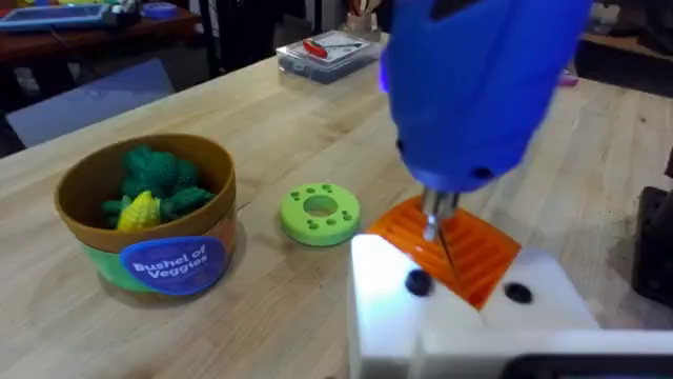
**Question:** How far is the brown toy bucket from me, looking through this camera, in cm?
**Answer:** 32.2 cm

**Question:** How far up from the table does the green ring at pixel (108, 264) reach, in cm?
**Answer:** 7.2 cm

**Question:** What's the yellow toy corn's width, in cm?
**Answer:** 2.9 cm

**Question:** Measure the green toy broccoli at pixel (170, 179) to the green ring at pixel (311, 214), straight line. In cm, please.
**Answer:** 15.3 cm

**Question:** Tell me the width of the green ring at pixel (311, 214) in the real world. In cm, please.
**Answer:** 8.5 cm

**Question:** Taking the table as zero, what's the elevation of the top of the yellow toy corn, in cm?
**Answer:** 10.7 cm

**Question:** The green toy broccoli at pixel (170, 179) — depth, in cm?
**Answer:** 34.1 cm

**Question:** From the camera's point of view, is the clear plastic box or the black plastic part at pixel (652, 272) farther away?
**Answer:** the clear plastic box

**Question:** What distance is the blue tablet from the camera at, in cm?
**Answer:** 121.9 cm

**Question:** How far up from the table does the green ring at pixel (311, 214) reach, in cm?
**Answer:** 1.9 cm

